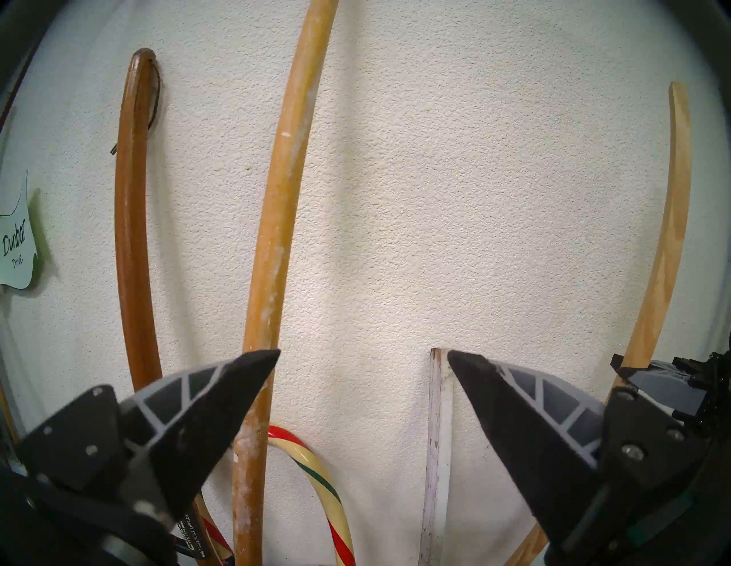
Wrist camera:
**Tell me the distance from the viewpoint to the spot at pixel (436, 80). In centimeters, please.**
25.5

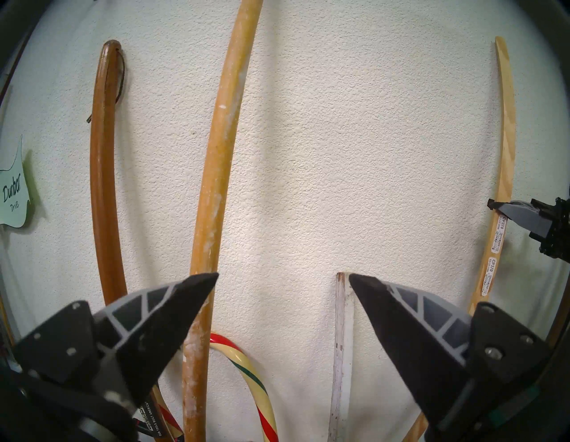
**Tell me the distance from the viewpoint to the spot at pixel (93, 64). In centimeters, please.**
25.3

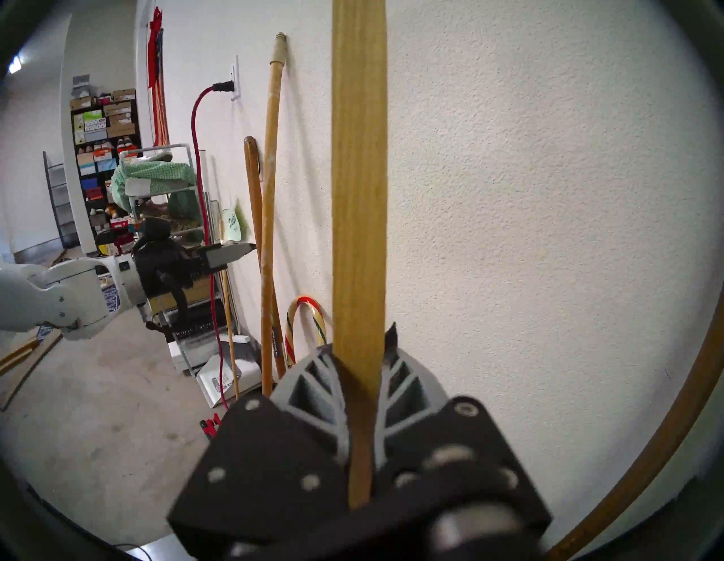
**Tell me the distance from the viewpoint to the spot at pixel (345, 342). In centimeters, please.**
10.9

